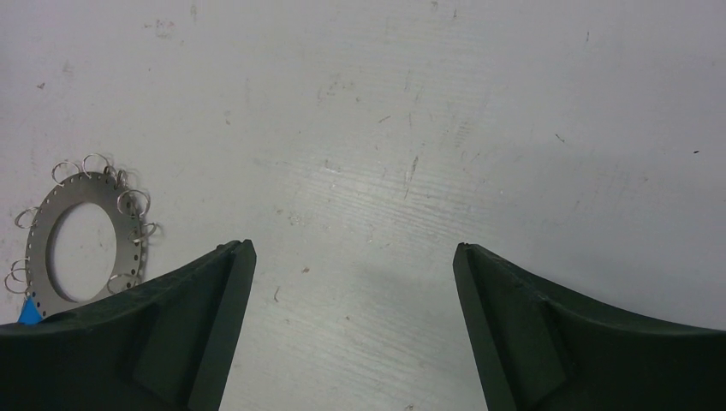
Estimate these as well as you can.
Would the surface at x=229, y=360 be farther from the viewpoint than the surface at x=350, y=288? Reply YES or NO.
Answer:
NO
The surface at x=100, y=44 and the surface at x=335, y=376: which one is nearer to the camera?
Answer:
The surface at x=335, y=376 is nearer.
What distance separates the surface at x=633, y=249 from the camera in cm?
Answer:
About 19.4 cm.
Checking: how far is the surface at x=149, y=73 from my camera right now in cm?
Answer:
I'd say 32.2 cm.
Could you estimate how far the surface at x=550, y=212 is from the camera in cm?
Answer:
Around 20.9 cm.
